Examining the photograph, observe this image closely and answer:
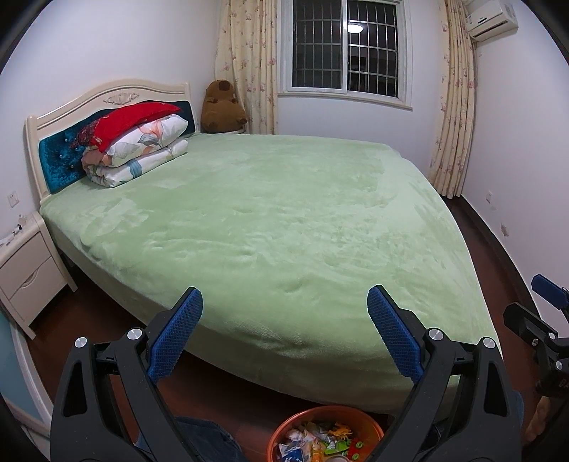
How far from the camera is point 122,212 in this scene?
0.593 m

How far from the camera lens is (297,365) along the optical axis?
29.5cm

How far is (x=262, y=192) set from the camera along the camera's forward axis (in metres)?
0.685

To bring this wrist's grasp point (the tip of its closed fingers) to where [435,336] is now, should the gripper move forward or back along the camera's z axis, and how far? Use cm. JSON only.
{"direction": "back", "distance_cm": 6.5}

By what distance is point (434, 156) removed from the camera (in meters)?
1.902

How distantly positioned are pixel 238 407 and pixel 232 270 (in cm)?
50.6

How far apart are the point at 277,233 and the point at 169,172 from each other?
817 millimetres

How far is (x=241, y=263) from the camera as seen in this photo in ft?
1.278

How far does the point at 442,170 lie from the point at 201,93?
9.349 ft

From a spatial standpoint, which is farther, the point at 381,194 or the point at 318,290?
the point at 381,194

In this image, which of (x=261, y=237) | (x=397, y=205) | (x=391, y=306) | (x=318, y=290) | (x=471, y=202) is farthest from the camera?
(x=471, y=202)

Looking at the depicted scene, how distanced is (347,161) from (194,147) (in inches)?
45.77

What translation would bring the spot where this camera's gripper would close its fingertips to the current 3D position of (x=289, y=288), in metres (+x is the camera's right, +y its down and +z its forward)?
(0.006, 0.054, 0.206)

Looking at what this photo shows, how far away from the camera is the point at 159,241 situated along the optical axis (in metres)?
0.448

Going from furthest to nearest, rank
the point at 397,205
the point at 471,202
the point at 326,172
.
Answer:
1. the point at 471,202
2. the point at 326,172
3. the point at 397,205

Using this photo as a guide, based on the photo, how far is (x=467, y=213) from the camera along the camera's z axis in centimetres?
171.3

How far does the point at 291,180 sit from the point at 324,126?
1830 millimetres

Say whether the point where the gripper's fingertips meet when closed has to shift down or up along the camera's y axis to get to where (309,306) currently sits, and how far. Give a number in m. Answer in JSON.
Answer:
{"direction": "down", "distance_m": 0.076}

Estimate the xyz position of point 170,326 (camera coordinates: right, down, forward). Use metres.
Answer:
(-0.049, 0.041, 0.078)

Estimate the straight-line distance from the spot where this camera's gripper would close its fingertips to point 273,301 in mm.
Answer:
201

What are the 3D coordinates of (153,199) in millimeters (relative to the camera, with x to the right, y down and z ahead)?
(-473, -115, 676)

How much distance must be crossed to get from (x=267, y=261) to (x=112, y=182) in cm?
103.2

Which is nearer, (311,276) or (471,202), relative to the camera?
(311,276)

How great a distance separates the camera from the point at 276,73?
1.988m

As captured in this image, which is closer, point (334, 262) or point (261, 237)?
point (334, 262)

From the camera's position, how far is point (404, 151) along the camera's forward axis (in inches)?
81.63

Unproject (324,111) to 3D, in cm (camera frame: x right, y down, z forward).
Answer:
(43.4, -134.3, 216.9)
